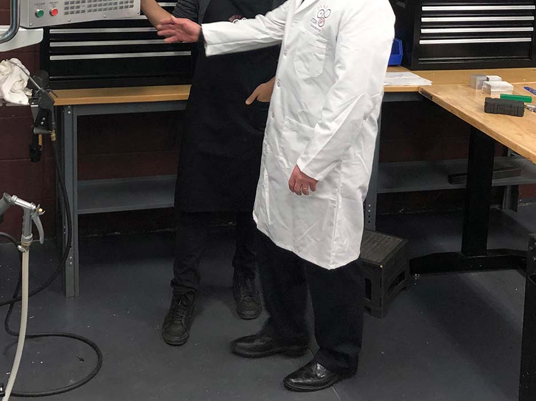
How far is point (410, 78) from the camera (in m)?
3.697
